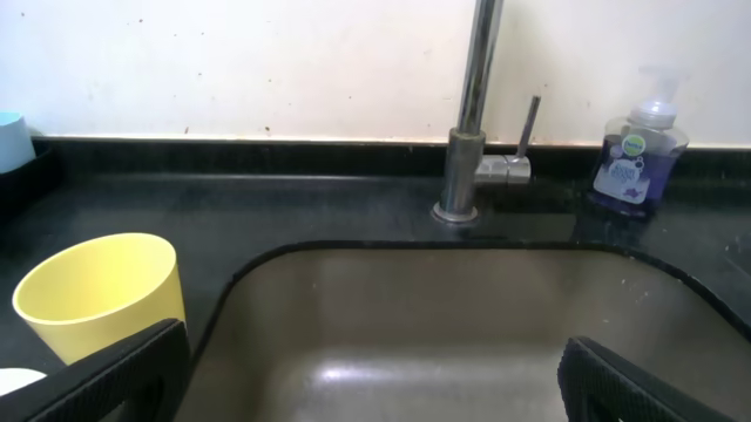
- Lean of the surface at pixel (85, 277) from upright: 21 degrees
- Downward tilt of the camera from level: 32 degrees
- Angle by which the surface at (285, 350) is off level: 79 degrees
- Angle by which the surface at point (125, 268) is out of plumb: 21 degrees
